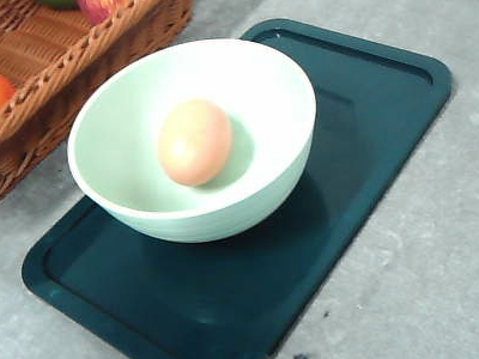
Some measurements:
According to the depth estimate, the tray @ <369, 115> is 35.2cm from the camera.
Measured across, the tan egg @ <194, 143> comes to 4.5cm.
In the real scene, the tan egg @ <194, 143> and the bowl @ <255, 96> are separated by 5.1cm, point to point.
